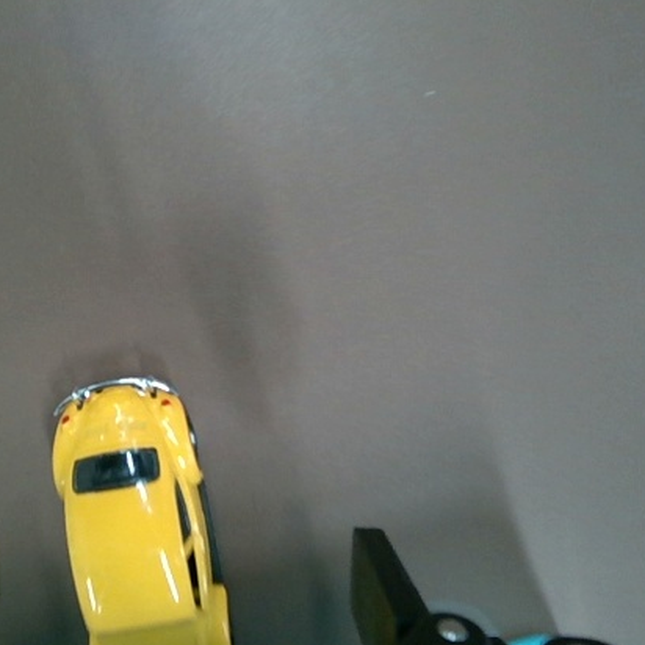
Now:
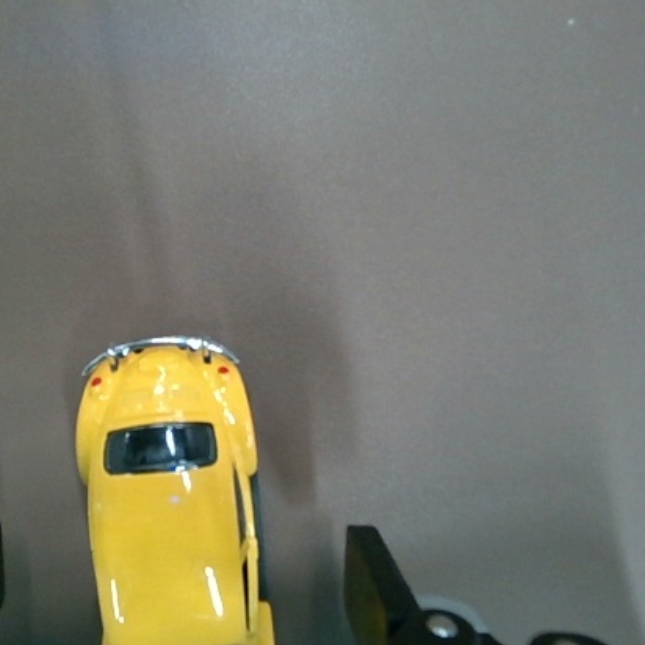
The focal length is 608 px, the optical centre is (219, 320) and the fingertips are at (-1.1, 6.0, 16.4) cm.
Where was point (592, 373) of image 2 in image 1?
[475, 376]
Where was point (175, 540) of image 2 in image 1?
[134, 542]
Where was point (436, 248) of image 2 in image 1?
[341, 279]
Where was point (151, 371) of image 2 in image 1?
[108, 408]
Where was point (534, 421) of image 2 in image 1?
[432, 419]
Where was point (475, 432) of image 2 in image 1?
[384, 432]
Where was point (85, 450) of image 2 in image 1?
[59, 474]
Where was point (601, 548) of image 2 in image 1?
[499, 520]
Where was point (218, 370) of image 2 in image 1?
[161, 403]
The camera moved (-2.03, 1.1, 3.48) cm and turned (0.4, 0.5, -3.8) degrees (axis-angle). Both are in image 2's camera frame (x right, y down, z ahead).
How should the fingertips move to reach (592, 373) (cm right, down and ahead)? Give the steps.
Match in image 1: (475, 376)
Lens distortion: small
Without the rotation = (475, 376) rotated by (-0.4, -0.5, 3.8) degrees = (465, 397)
Shift in x = 465 - 592 = -127 px
Pixels from centre = 465 - 219 = 246 px
Depth = (focal length * move right - pixels from centre * move ahead) / shift = (608 * (-2.03) - 246 * 3.48) / (-127) = (-1234.24 - 856.08) / (-127) = -2090.32 / (-127) = 16.5 cm
Right of the camera = (x - centre x) * depth / focal length = (592 - 219) * 16.5 / 608 = 10.1 cm
Down from the camera = (y - centre y) * depth / focal length = (373 - 320) * 16.5 / 608 = 1.4 cm
Offset = (right, down, depth) - fingertips = (10.1, 1.4, 16.5) - (-1.1, 6.0, 16.4) = (11.2, -4.6, 0.1) cm
Between the fingers? no
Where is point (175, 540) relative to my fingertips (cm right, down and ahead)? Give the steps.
Match in image 1: (134, 542)
Lens distortion: small
Without the rotation = (134, 542) rotated by (-0.4, -0.5, 3.8) degrees = (114, 541)
Shift in x = 114 - 175 = -61 px
Pixels from centre = 114 - 219 = -105 px
Depth = (focal length * move right - pixels from centre * move ahead) / shift = (608 * (-2.03) - (-105) * 3.48) / (-61) = (-1234.24 - (-365.4)) / (-61) = -868.84 / (-61) = 14.2 cm
Right of the camera = (x - centre x) * depth / focal length = (175 - 219) * 14.2 / 608 = -1.0 cm
Down from the camera = (y - centre y) * depth / focal length = (540 - 320) * 14.2 / 608 = 5.1 cm
Offset = (right, down, depth) - fingertips = (-1.0, 5.1, 14.2) - (-1.1, 6.0, 16.4) = (0.1, -0.9, -2.2) cm
Between the fingers? maybe
